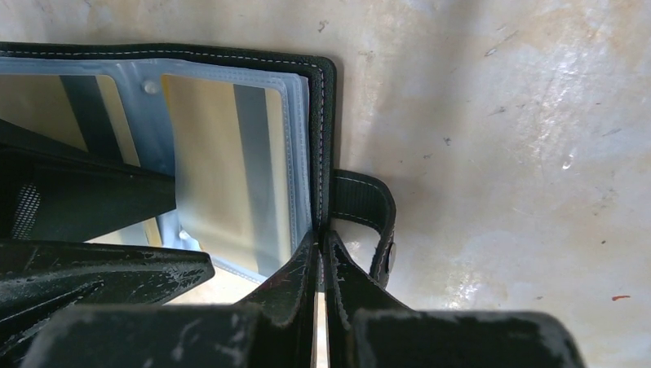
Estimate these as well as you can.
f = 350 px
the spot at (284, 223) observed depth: 139 millimetres
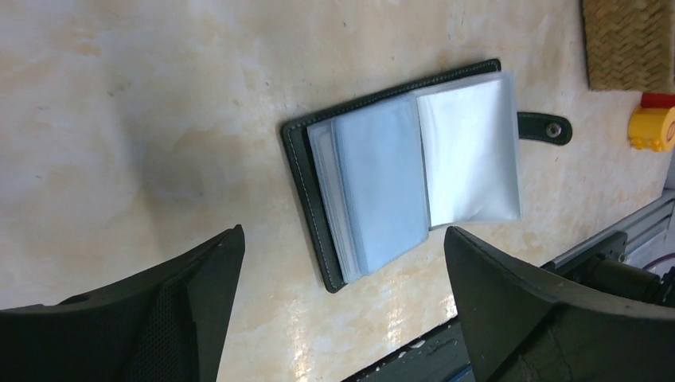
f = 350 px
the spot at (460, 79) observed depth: 216 millimetres
